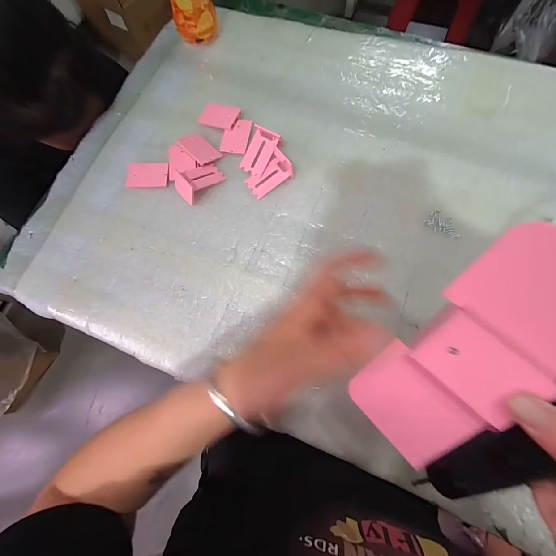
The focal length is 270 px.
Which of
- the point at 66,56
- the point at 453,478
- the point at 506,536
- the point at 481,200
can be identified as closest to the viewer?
the point at 453,478

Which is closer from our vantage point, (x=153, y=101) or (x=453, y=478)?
(x=453, y=478)

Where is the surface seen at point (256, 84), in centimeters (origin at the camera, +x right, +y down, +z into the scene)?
(-3.3, -29.7, 41.1)

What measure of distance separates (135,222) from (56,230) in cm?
10.7

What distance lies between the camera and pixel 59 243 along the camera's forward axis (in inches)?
13.70

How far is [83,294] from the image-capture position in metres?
0.328

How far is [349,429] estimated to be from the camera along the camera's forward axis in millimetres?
281

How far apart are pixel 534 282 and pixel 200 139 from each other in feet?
1.287

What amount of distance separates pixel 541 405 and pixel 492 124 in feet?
1.289

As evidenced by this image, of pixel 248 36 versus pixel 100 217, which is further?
pixel 248 36

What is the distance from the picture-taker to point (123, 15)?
54.74 inches

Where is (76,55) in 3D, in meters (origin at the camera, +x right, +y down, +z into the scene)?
(-0.295, -0.326, 0.391)

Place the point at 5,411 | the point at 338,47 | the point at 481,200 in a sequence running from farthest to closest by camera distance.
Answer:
the point at 5,411, the point at 338,47, the point at 481,200

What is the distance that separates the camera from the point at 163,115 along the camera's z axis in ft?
1.314

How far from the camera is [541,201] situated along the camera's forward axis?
1.073 ft

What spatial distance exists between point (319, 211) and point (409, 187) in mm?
121

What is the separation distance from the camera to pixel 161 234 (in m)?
0.348

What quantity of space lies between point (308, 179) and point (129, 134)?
0.278 m

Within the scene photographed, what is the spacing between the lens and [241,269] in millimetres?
330

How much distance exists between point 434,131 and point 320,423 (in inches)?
15.84

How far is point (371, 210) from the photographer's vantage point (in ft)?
1.124

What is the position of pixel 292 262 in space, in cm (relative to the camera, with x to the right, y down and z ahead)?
(1.9, -2.0, 33.0)

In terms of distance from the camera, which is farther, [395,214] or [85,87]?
[85,87]
